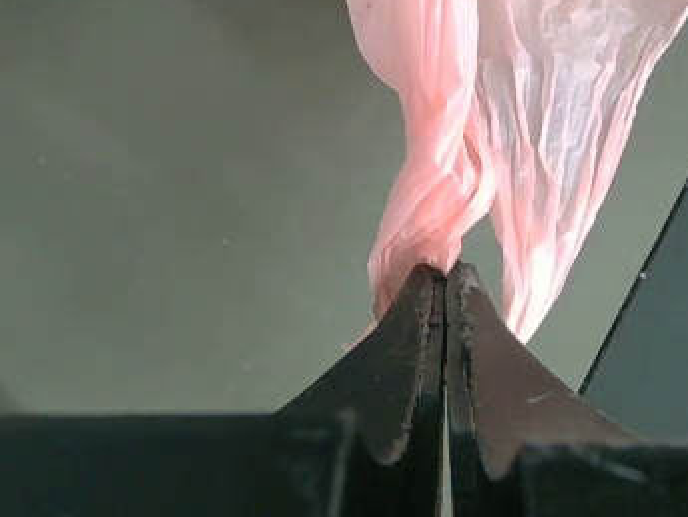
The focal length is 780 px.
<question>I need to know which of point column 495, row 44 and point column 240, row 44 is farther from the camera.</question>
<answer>point column 240, row 44</answer>
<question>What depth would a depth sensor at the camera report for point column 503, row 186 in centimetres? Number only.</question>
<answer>16.7</answer>
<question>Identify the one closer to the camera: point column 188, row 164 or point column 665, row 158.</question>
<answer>point column 188, row 164</answer>
